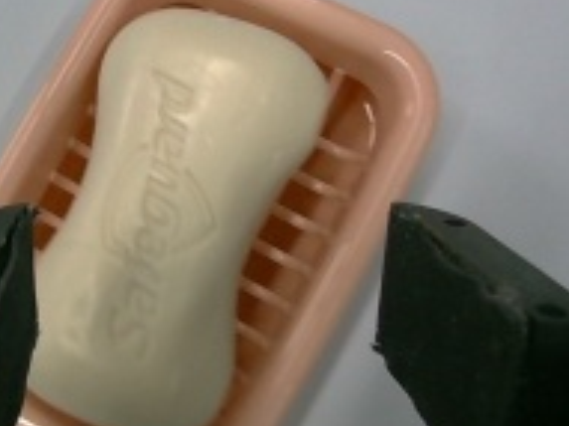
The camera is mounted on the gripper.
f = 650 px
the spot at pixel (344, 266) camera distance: 14.5 cm
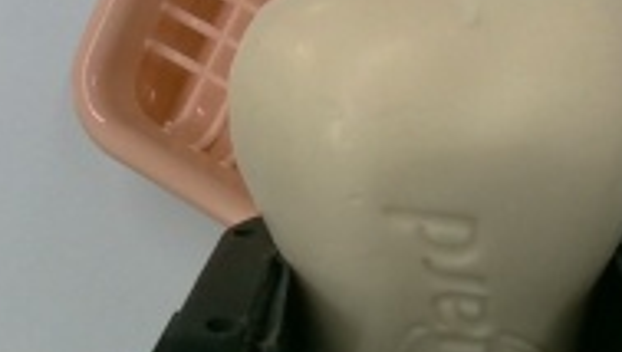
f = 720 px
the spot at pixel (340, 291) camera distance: 8.3 cm
